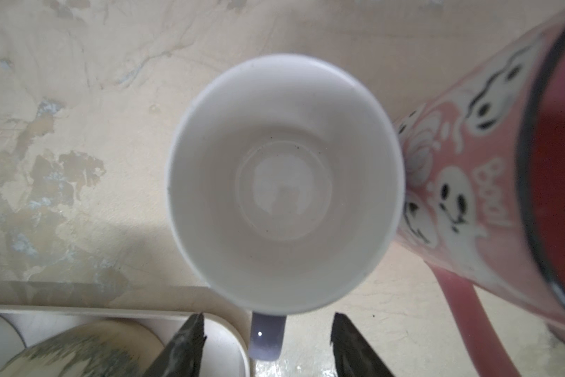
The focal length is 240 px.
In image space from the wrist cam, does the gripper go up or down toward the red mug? Up.
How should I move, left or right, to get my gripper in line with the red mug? Right.
